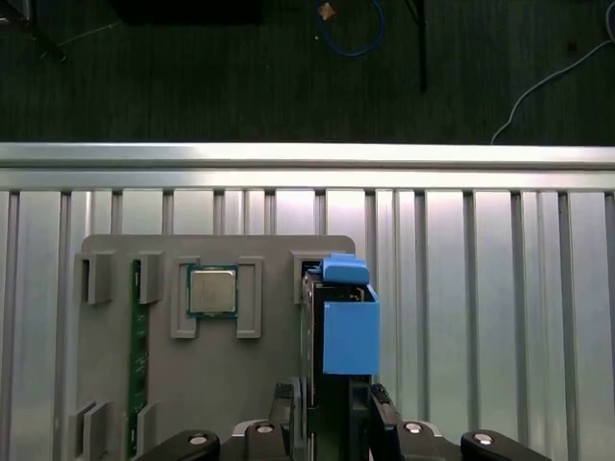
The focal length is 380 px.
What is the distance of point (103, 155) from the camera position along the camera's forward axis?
295 millimetres

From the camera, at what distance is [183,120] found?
1.134 m

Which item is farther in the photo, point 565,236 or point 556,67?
point 556,67

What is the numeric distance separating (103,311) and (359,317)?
225 millimetres

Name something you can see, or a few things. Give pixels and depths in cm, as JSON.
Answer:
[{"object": "blue rail", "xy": [351, 331], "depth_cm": 13.6}, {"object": "fixture plate", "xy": [260, 385], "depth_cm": 28.2}, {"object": "green memory stick", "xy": [139, 356], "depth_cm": 26.8}, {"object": "processor chip", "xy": [212, 291], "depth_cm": 27.2}]

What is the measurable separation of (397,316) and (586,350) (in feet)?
0.514

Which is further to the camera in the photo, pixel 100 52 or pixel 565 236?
pixel 100 52

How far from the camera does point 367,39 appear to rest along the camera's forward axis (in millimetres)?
1168

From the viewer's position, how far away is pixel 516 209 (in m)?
0.310

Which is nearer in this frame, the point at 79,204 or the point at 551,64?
the point at 79,204

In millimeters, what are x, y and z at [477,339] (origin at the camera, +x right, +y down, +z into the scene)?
(135, 83, 300)

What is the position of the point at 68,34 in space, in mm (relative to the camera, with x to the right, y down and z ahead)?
(-725, -610, 1140)

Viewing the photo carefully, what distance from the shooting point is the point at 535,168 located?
1.025 feet

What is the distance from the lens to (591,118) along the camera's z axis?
3.890 feet

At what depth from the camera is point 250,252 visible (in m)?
0.285

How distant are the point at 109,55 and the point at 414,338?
4.113 feet

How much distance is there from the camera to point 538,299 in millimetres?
303

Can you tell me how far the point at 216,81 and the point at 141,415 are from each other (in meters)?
1.075
